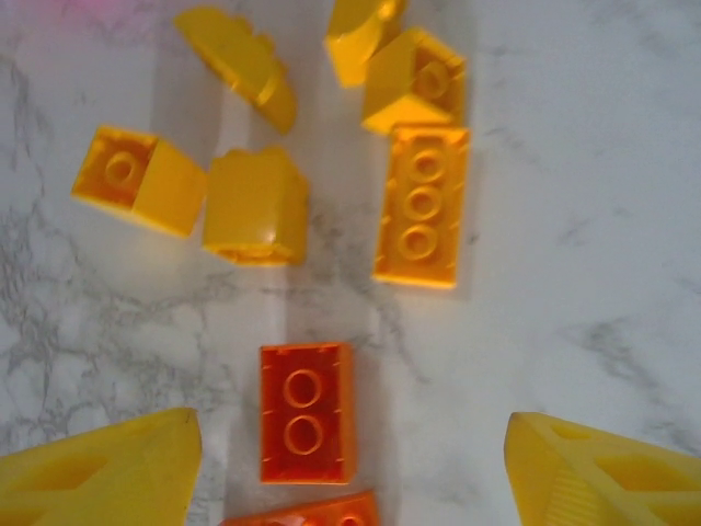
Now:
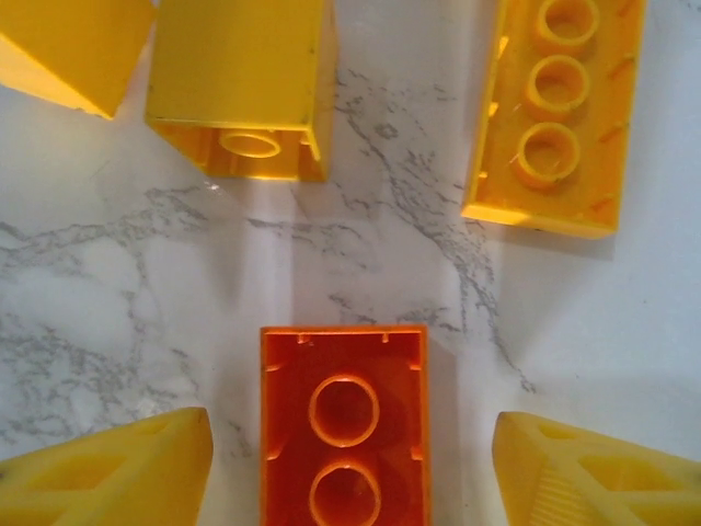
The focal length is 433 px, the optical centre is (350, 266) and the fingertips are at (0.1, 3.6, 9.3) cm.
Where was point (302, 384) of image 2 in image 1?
[282, 376]
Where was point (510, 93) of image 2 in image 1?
[397, 210]
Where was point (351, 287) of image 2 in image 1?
[318, 325]
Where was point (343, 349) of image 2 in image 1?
[301, 356]
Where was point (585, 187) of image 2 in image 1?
[440, 260]
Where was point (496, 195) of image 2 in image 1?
[390, 267]
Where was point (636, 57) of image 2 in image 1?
[464, 186]
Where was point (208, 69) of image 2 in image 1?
[229, 219]
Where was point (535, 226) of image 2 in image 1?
[412, 284]
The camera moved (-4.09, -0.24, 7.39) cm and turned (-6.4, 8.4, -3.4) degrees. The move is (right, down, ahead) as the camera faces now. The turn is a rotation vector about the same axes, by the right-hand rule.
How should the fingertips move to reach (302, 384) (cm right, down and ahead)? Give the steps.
Same point in image 1: (282, 376)
Lens distortion: small
With the camera's turn undone = (282, 376) rotated by (6.4, -8.4, 3.4) degrees = (212, 322)
Disparity in x = 212 − 302 = -90 px
Pixels from centre = 212 − 350 = -138 px
Depth = (focal length × move right − pixels from centre × move ahead) ÷ disparity = (433 × (-4.09) − (-138) × 7.39) ÷ (-90) = (-1770.97 − (-1019.82)) ÷ (-90) = -751.15 ÷ (-90) = 8.3 cm
Right of the camera = (x − centre x) × depth ÷ focal length = (302 − 350) × 8.3 ÷ 433 = -0.9 cm
Down from the camera = (y − centre y) × depth ÷ focal length = (384 − 266) × 8.3 ÷ 433 = 2.3 cm
Offset = (right, down, depth) − fingertips = (-0.9, 2.3, 8.3) − (0.1, 3.6, 9.3) = (-1.0, -1.3, -1.0) cm
Between the fingers? maybe
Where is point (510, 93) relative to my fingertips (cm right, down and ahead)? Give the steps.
Same point in image 1: (397, 210)
Lens distortion: small
With the camera's turn undone = (397, 210) rotated by (6.4, -8.4, 3.4) degrees = (338, 161)
Disparity in x = 338 − 510 = -172 px
Pixels from centre = 338 − 350 = -12 px
Depth = (focal length × move right − pixels from centre × move ahead) ÷ disparity = (433 × (-4.09) − (-12) × 7.39) ÷ (-172) = (-1770.97 − (-88.68)) ÷ (-172) = -1682.29 ÷ (-172) = 9.8 cm
Right of the camera = (x − centre x) × depth ÷ focal length = (510 − 350) × 9.8 ÷ 433 = 3.6 cm
Down from the camera = (y − centre y) × depth ÷ focal length = (93 − 266) × 9.8 ÷ 433 = -3.9 cm
Offset = (right, down, depth) − fingertips = (3.6, -3.9, 9.8) − (0.1, 3.6, 9.3) = (3.5, -7.5, 0.5) cm
Between the fingers? no
